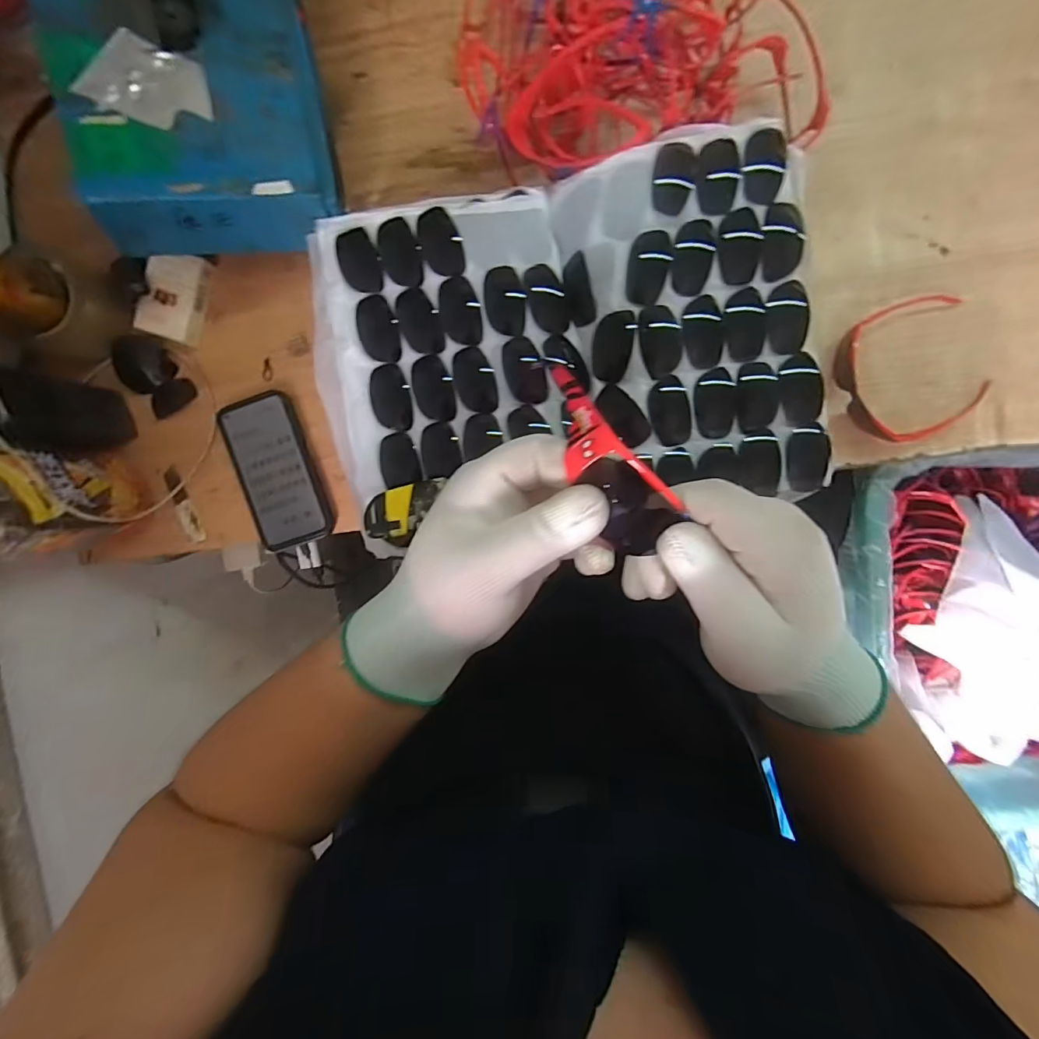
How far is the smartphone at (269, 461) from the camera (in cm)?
50.2
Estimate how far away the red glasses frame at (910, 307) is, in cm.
45.2
